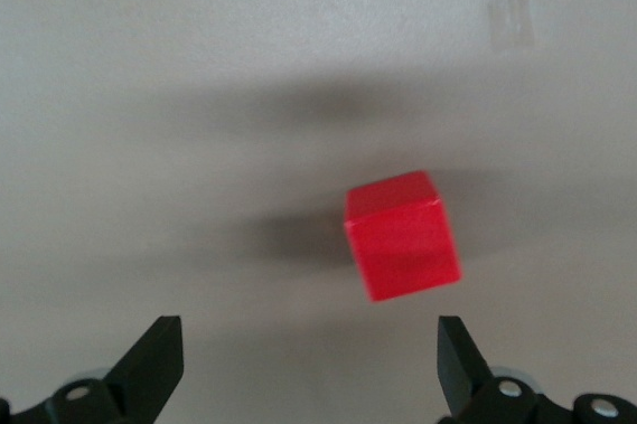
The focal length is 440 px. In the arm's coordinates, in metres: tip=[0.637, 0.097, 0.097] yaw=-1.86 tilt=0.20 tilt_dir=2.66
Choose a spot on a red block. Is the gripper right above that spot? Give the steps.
Red block: at (403, 235)
Where the gripper would land: (327, 218)
Offset right in the image: about 0.041 m
Offset up in the image: about 0.011 m (measured parallel to the ground, though from here the point appears below the landing spot)
Image right, in the arm's axes = (cos(yaw), sin(yaw)) = (cos(-1.86), sin(-1.86)) = (-0.285, -0.958)
Image up, in the arm's axes = (-sin(yaw), cos(yaw)) = (0.958, -0.285)
Move = offset right * image right + offset up * image up = 0.041 * (-0.285, -0.958) + 0.011 * (0.958, -0.285) = (-0.001, -0.042) m
Target = tip + move = (0.637, 0.097) + (-0.001, -0.042) = (0.636, 0.055) m
Distance to move = sqrt((-0.001)^2 + (-0.042)^2) = 0.042 m
Lined up (within 0.02 m)? 0.042 >= 0.02, so no
